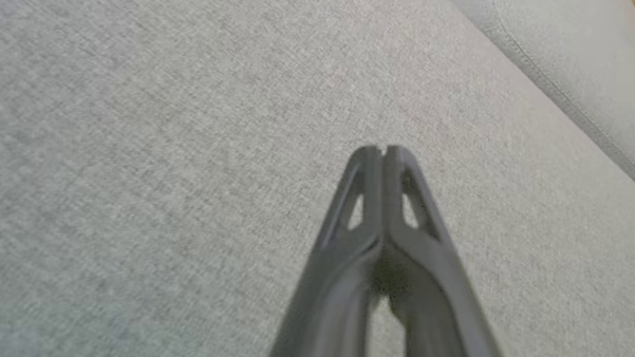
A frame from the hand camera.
The spot at pixel (157, 320) is how far from the camera in inches? Roughly is fine.
Answer: roughly 5 inches
The spot at pixel (618, 82) is how far from the camera in inches? Roughly is fine.
Answer: roughly 25 inches
The spot at pixel (5, 336) is how far from the camera in inches? Roughly is fine.
Answer: roughly 5 inches
The spot at pixel (111, 99) is how far from the camera in inches? Roughly is fine.
Answer: roughly 6 inches
The spot at pixel (283, 164) is how far from the camera in inches? Roughly is fine.
Answer: roughly 7 inches
The spot at pixel (561, 308) is how far from the camera in inches? Roughly is fine.
Answer: roughly 9 inches
Let me check the distance from the spot at pixel (283, 164) to the spot at pixel (111, 99). (in inches) Roughly is fine.
Answer: roughly 2 inches
Checking: how far is the spot at pixel (220, 219) from my camera right now in inches? Roughly is fine.
Answer: roughly 6 inches
